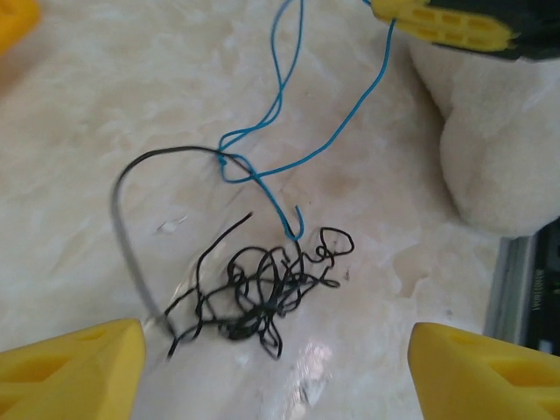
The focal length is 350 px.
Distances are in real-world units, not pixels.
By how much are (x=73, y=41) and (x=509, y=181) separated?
0.294 m

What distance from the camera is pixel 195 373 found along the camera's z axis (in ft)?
0.531

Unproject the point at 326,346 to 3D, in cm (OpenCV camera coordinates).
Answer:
(3.0, 7.6, 19.4)

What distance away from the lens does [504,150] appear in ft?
0.758

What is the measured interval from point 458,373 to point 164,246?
14.4 centimetres

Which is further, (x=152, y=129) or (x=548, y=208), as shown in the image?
(x=548, y=208)

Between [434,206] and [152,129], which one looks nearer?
[152,129]

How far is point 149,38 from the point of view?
8.84 inches

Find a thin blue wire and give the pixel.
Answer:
(276,105)

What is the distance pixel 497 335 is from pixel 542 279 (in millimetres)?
81

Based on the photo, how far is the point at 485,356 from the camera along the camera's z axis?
71 mm

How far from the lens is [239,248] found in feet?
0.641

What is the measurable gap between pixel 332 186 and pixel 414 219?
7.3 cm

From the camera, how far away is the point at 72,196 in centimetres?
16.9

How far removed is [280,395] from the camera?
0.571 feet

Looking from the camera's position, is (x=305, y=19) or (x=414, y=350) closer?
(x=414, y=350)

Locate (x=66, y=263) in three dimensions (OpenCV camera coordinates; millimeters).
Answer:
(-96, 23, 157)

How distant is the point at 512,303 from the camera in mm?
272
